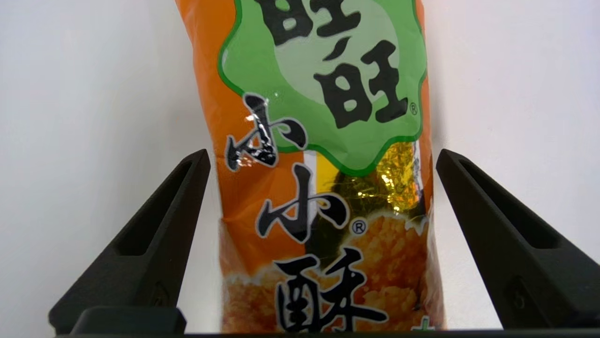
**What's the camera depth reading for the cookie at (x=323, y=188)? (Unit: centimetres) Format: JSON**
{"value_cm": 9.1}

**Estimate the real-world distance between the spot at pixel (x=81, y=288) and the cookie at (x=323, y=188). (Unit: centimetres) Format: JSON**
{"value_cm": 6.3}

**The spot at pixel (x=319, y=162) — depth? (Unit: centimetres) Format: JSON**
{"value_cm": 9.2}

**What is the distance between the camera and the spot at pixel (x=395, y=105)? (Unit: centimetres) Format: JSON**
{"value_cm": 9.5}

**At what distance from the camera does the spot at pixel (x=81, y=288) appear? (Unit: centimetres) Format: JSON**
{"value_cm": 6.3}

**Report the point-to-point distance between the spot at pixel (x=167, y=197) and the spot at pixel (x=319, y=162). (Unit: centimetres) Format: JSON**
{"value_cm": 4.8}

